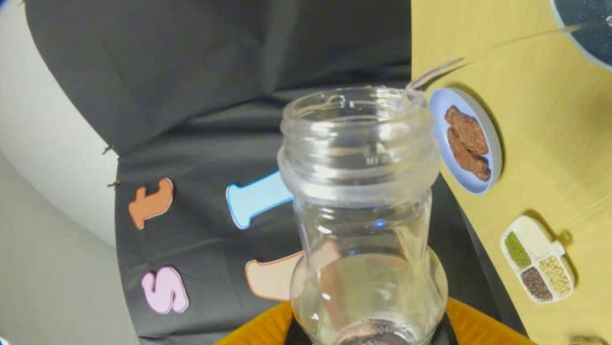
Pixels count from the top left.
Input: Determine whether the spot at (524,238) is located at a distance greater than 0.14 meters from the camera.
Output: Yes.
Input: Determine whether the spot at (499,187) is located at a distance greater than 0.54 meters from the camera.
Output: No.
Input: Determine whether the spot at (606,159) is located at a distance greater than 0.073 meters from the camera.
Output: Yes.
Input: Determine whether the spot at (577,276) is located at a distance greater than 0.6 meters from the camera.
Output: No.
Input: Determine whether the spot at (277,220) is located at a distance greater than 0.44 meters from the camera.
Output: Yes.
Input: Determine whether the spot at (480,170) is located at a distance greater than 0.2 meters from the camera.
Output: Yes.
